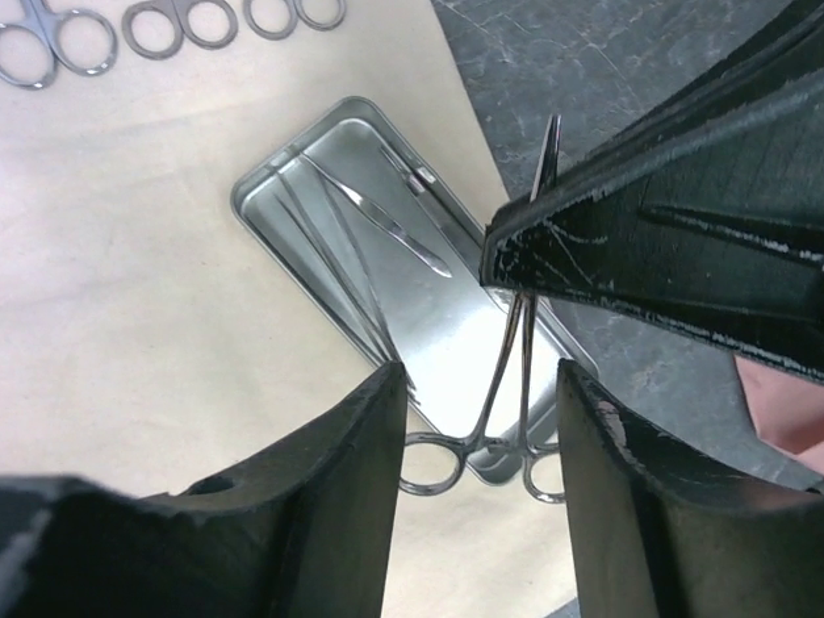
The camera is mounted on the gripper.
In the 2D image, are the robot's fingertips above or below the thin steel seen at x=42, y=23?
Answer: Below
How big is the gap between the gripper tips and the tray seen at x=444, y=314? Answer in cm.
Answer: 16.9 cm
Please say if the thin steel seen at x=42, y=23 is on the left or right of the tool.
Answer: Left
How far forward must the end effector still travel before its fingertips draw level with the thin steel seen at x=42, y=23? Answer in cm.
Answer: 19.5 cm
